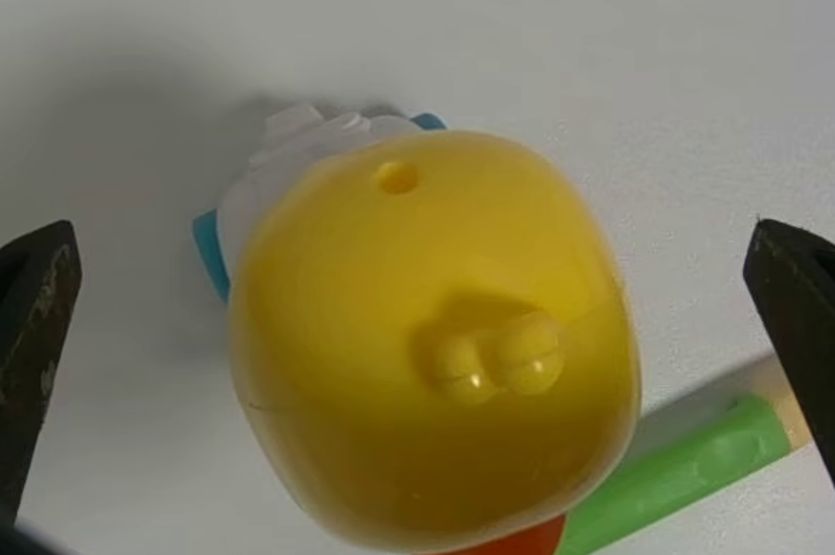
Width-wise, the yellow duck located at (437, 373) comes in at 45 millimeters.
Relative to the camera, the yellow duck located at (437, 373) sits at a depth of 89 millimeters.
